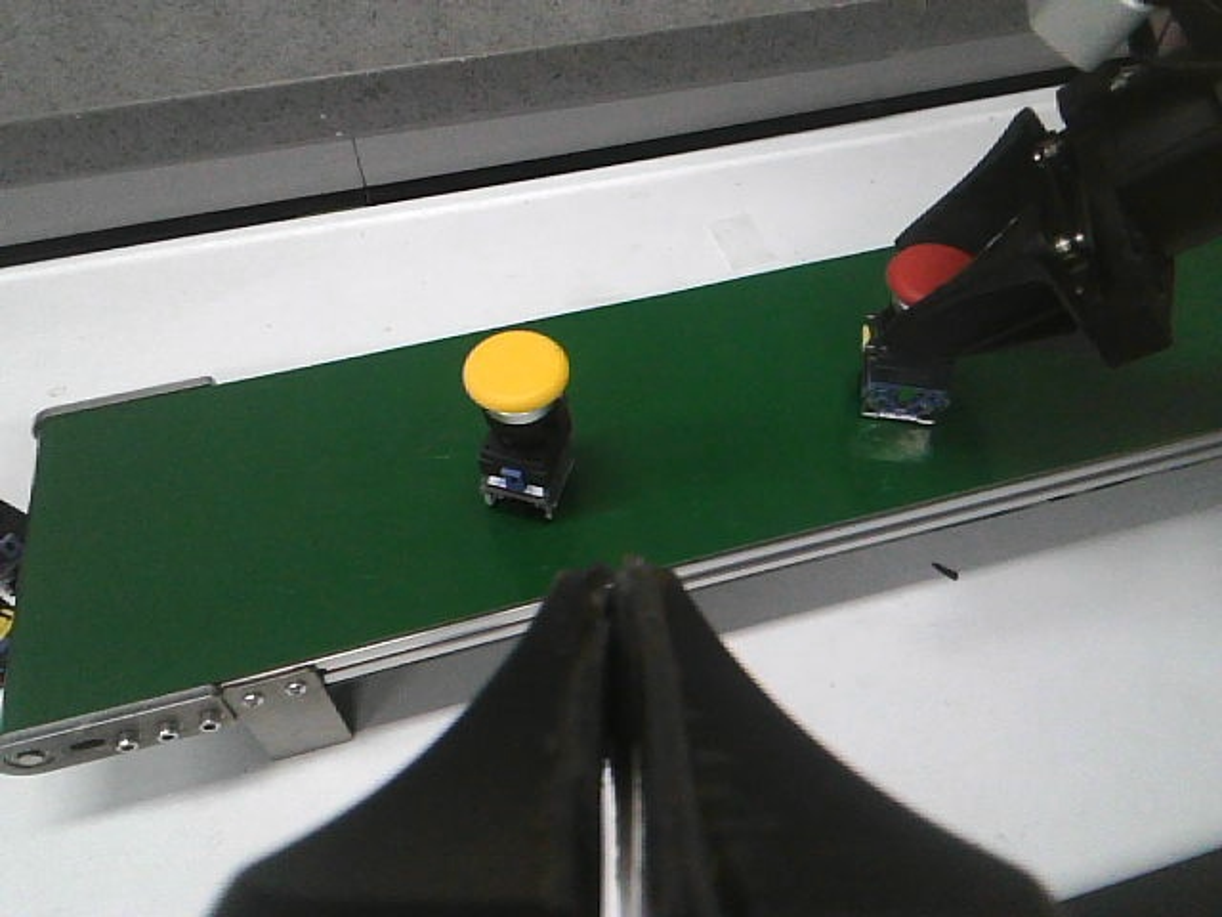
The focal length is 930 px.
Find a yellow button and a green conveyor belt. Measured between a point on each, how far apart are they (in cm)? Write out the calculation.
Yellow button: pixel (516, 371), depth ≈ 32.2 cm
Green conveyor belt: pixel (252, 526), depth ≈ 38.3 cm
Offset in the image plane ≈ 12.8 cm
Depth offset = 38.3 - 32.2 = 6.1 cm
Straight-line distance = √(offset in the image plane² + depth offset²) = √(12.8² + 6.1²) = 14.2 cm
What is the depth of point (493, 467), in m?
0.354
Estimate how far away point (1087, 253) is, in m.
0.290
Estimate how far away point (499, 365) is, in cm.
32.3
